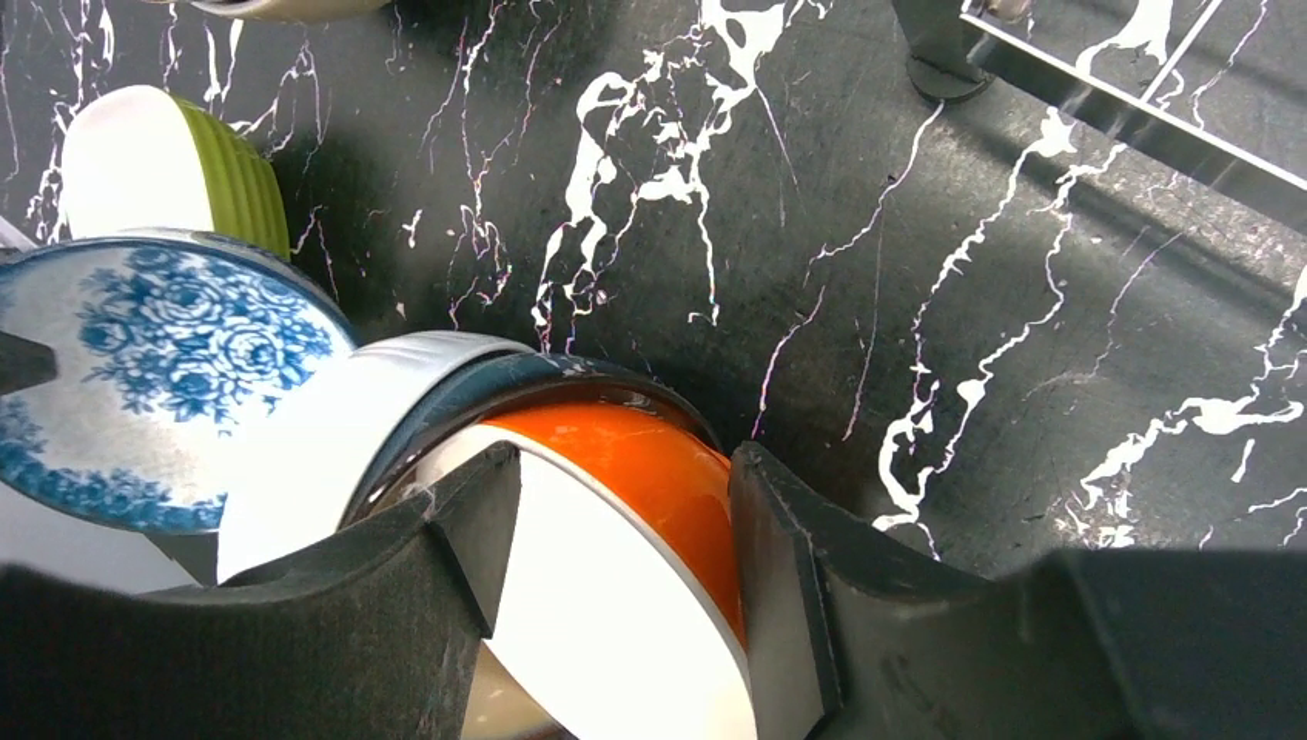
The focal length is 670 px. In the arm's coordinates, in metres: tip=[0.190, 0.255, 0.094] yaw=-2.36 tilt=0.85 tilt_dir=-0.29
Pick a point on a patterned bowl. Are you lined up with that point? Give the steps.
Patterned bowl: at (188, 327)
Where the gripper would land if it went straight down: (619, 456)
Error right in the picture ≈ -0.147 m
Error up in the picture ≈ 0.025 m
Picture right, in the arm's axes = (cos(yaw), sin(yaw)) = (cos(-2.36), sin(-2.36)) = (-0.710, -0.704)
Picture up, in the arm's axes = (-sin(yaw), cos(yaw)) = (0.704, -0.710)
Move = error right × picture right + error up × picture up = -0.147 × (-0.710, -0.704) + 0.025 × (0.704, -0.710) = (0.122, 0.086) m
New position = tip + move = (0.190, 0.255) + (0.122, 0.086) = (0.312, 0.341) m
Length of the move = √(0.122² + 0.086²) = 0.149 m
Lined up (within 0.02 m)? 0.149 ≥ 0.02, so no
